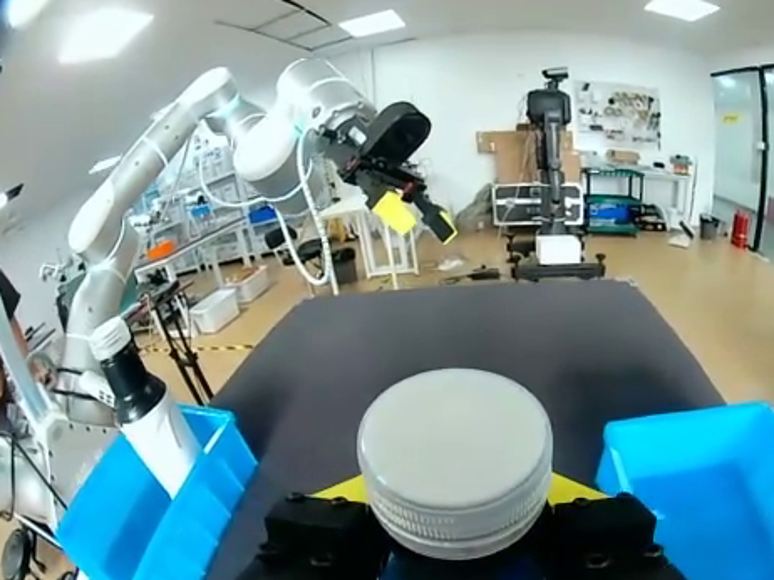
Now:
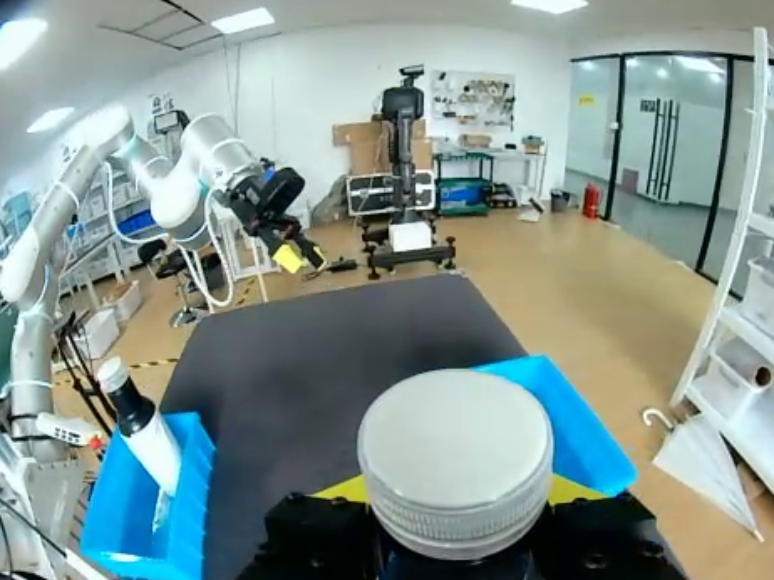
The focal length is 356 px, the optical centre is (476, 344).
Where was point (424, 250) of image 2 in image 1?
[572, 265]
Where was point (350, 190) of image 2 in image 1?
[496, 198]
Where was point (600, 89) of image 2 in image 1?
[744, 106]
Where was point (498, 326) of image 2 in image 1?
[677, 351]
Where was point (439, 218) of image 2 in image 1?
[588, 235]
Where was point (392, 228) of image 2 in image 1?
[539, 239]
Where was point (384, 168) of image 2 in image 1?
[531, 177]
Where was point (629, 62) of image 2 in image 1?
[768, 76]
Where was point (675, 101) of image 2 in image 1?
out of view
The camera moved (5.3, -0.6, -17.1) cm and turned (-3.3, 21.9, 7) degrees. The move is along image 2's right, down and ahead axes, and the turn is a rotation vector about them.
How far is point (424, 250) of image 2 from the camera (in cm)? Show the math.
Same point in image 1: (572, 265)
Lens distortion: small
Without the rotation = (572, 265) rotated by (3.3, -21.9, -7) degrees = (423, 242)
Disparity in y = 242 - 250 = -8 px, too small to triangulate
Depth by eye ≈ 259.7 cm
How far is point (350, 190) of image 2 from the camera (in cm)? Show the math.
Same point in image 1: (496, 198)
Lens distortion: too large to triangulate
Depth by eye ≈ 331.2 cm
